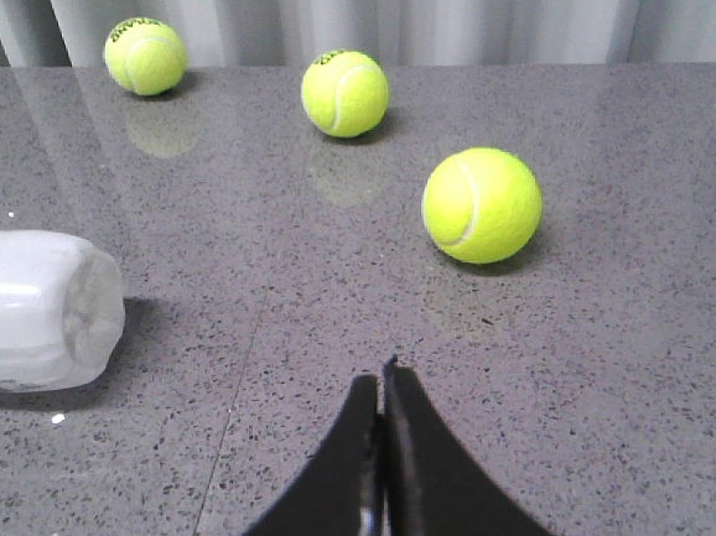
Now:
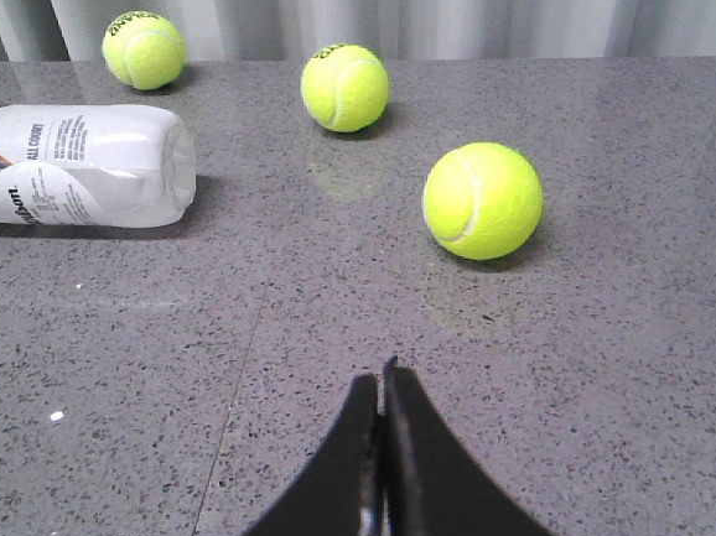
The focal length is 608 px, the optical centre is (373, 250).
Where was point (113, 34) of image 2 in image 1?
[114, 40]
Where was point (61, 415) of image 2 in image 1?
[62, 418]
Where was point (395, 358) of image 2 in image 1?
[395, 359]
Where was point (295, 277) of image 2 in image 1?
[295, 281]
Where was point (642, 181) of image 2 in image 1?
[640, 186]
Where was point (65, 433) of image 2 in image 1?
[66, 436]
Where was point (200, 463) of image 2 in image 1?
[200, 465]
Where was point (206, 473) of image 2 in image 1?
[206, 475]
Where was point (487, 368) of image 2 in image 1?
[486, 371]
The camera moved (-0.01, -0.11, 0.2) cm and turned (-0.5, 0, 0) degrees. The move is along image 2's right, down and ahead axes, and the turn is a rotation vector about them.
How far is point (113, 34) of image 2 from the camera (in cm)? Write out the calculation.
In image 1: (114, 40)
Lens distortion: small
With the camera's turn undone = (114, 40) rotated by (0.5, 0, 0) degrees = (113, 34)
Disparity in x = 113 - 113 = 0 px, too small to triangulate
Depth: about 52.2 cm
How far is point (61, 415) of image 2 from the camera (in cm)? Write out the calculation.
In image 1: (62, 418)
Lens distortion: small
With the camera's turn undone = (62, 418) rotated by (0.5, 0, 0) degrees = (63, 412)
Disparity in y = 412 - 415 = -3 px, too small to triangulate
Depth: about 28.1 cm
